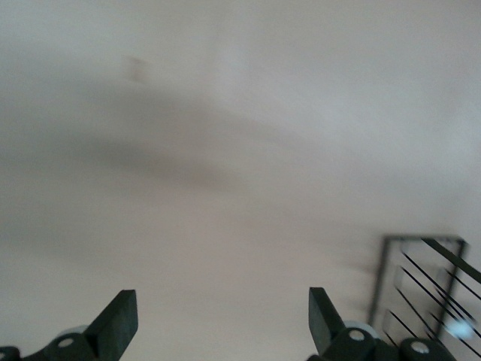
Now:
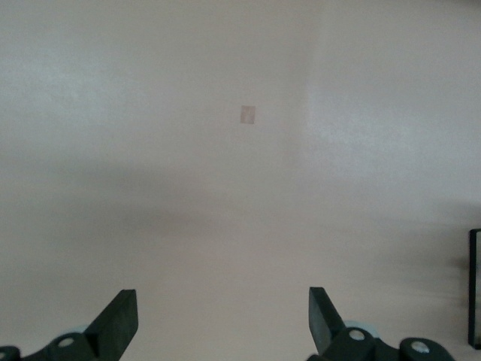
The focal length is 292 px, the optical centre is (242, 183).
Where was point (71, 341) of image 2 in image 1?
on the gripper
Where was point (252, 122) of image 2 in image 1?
[141, 80]
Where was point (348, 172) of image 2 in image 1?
[256, 157]
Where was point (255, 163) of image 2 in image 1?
[143, 133]
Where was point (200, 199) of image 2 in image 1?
[76, 169]
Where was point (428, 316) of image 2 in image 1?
hidden
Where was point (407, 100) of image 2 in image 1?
[338, 77]
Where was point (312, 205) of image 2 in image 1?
[210, 190]
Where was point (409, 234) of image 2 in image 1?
[317, 233]
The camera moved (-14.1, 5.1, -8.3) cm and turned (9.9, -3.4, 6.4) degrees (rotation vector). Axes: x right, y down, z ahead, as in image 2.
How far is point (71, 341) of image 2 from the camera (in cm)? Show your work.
In image 1: it moves with the camera, so can't triangulate
Estimated depth ≈ 10.4 cm
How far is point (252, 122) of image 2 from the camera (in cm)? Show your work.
In image 1: (141, 80)
Lens distortion: small
Corrected for the turn = (141, 80) rotated by (-9.9, 3.4, -6.4) degrees = (156, 145)
Disparity in x = 156 − 252 = -96 px
Pixels from centre = 156 − 242 = -86 px
Depth = (focal length × move right − pixels from centre × move ahead) ÷ disparity = (292 × (-14.1) − (-86) × (-8.3)) ÷ (-96) = (-4117.2 − 713.8) ÷ (-96) = -4831 ÷ (-96) = 50.3 cm
